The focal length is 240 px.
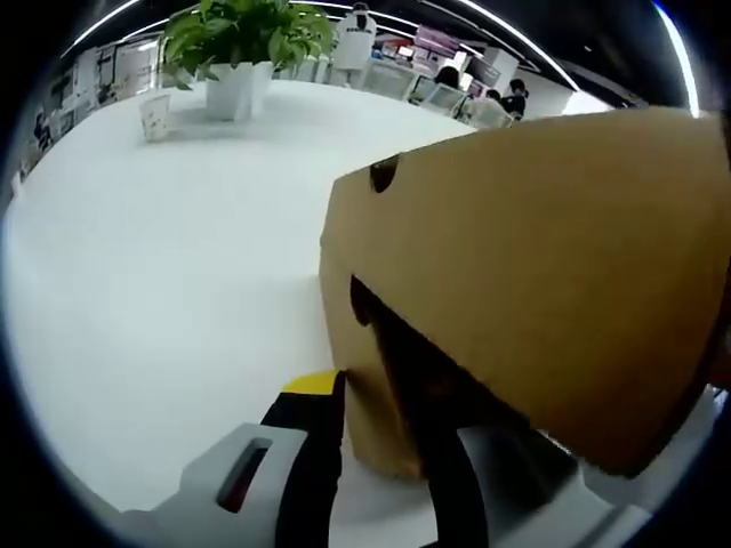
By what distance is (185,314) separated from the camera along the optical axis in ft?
0.46

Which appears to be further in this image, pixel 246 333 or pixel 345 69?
pixel 345 69

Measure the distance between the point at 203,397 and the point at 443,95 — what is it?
3.05 metres

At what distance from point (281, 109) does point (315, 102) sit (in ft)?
0.45

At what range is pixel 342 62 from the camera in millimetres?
1740

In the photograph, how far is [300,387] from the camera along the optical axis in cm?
8.7

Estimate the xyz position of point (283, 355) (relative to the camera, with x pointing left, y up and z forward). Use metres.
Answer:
(0.063, -0.062, 0.150)

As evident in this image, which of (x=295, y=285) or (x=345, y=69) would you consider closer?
(x=295, y=285)

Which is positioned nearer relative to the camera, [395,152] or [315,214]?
[315,214]

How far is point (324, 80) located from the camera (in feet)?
8.06

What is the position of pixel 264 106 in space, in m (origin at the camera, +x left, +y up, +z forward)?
(0.271, 0.386, 0.450)

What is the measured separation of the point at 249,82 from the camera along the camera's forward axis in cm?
31.3

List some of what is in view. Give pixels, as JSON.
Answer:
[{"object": "lid", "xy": [548, 263]}]

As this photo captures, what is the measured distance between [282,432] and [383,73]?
2177mm

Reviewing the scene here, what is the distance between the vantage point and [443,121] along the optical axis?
82.3cm

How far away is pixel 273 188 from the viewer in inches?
10.15

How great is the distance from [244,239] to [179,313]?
0.303 ft

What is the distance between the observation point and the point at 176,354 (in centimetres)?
11.9
